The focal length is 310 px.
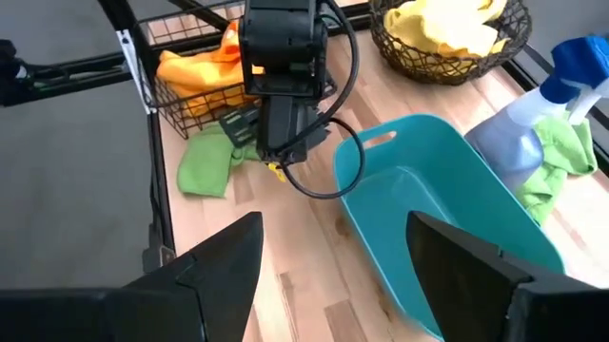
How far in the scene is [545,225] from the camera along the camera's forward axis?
1.605ft

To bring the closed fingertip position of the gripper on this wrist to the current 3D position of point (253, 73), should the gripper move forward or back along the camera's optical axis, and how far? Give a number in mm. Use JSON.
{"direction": "forward", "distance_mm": 212}

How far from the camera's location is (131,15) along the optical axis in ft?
1.817

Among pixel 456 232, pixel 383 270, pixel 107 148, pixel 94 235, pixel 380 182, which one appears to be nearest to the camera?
pixel 456 232

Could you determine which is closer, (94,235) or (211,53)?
(211,53)

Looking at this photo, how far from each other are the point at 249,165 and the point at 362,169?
216 millimetres

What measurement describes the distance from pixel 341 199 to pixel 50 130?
1988mm

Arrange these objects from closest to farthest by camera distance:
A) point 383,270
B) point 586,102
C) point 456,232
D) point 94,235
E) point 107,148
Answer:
point 456,232, point 586,102, point 383,270, point 94,235, point 107,148

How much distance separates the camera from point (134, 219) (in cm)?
144.1

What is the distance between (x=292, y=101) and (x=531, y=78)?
587 mm

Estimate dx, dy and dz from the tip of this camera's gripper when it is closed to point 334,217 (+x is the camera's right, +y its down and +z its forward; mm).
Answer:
(27, 55, 388)

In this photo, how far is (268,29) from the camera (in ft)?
0.907

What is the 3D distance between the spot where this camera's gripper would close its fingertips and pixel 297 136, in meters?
0.221

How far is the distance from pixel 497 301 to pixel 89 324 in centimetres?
7.0

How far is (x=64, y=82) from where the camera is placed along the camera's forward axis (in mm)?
638

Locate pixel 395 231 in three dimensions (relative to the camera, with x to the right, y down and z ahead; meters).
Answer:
(0.130, 0.093, 0.479)

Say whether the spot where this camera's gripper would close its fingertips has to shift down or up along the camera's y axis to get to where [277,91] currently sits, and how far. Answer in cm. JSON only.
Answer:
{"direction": "up", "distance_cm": 10.0}

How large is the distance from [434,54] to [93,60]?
697mm

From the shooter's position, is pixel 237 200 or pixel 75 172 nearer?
pixel 237 200

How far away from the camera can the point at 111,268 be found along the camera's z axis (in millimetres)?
1326

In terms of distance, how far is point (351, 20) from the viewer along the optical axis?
73.9 centimetres

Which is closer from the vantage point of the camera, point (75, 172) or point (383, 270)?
point (383, 270)

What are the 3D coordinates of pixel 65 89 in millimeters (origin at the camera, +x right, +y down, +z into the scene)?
(-509, -169, 634)

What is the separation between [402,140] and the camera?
1.572 ft

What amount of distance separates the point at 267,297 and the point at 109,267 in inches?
48.31

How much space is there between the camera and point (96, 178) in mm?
1555

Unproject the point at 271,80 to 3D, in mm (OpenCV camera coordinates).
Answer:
(-41, -94, 320)
